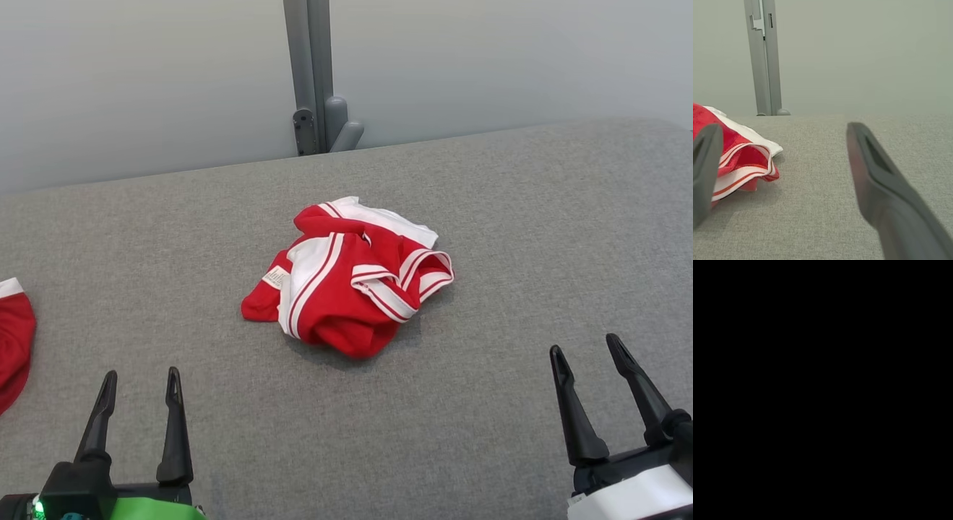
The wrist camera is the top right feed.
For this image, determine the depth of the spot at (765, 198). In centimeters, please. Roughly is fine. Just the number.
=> 34
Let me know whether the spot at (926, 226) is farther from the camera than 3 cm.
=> Yes
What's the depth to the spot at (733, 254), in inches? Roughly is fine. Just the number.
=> 11
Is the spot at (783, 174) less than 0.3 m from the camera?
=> No
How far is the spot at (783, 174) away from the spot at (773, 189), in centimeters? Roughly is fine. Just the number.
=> 3
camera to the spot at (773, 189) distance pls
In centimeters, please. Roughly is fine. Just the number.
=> 35
